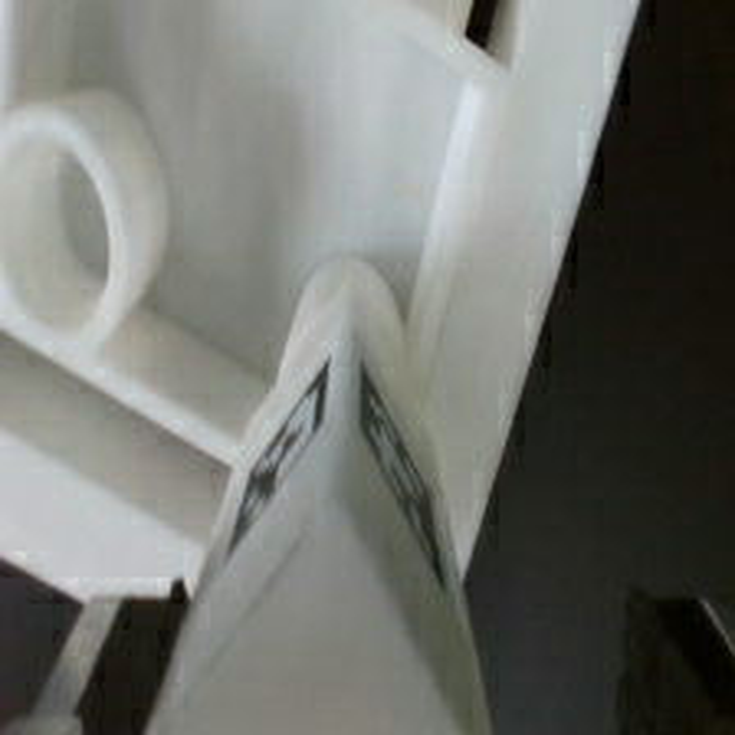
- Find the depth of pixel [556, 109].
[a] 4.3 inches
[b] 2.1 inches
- a
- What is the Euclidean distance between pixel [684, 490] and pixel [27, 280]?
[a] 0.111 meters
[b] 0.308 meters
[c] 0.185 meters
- c
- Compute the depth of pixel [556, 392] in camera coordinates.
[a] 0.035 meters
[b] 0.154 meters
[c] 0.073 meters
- b
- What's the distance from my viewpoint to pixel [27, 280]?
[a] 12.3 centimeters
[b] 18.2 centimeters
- a
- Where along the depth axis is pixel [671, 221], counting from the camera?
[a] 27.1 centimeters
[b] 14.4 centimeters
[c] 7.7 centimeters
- b
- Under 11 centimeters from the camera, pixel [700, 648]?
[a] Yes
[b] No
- a
